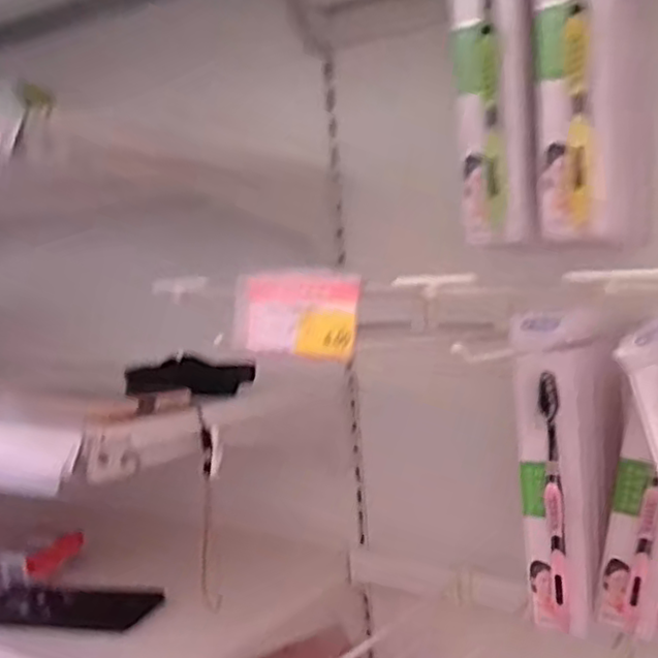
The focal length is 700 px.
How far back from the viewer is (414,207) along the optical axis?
0.761m

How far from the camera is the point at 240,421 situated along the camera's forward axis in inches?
25.65

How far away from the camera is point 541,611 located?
47.4 cm

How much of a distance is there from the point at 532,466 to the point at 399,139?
0.404 m

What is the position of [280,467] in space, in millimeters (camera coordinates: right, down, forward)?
(-47, 141, 698)

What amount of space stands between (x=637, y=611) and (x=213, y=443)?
34.9 cm

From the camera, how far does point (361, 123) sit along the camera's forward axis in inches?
29.27

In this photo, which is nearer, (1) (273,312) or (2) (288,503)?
(1) (273,312)

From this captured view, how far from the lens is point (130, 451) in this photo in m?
0.520

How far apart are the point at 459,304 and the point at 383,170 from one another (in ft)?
0.620

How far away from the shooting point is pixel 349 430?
756 mm

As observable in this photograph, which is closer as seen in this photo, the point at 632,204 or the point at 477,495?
the point at 632,204

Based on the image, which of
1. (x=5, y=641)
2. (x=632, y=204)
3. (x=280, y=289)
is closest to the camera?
(x=280, y=289)

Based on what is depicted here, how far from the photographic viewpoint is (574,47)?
43.0 centimetres

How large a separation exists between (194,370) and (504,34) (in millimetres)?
374

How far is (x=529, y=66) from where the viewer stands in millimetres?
460

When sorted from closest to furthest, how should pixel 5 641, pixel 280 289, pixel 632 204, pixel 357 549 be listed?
pixel 280 289, pixel 632 204, pixel 5 641, pixel 357 549

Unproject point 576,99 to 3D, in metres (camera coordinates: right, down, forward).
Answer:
(0.150, -0.133, 0.433)

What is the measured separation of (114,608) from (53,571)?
13.4cm

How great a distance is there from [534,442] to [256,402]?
292 millimetres

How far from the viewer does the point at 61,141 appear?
495 mm

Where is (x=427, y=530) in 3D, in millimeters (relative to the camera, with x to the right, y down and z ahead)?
(111, 230, 764)
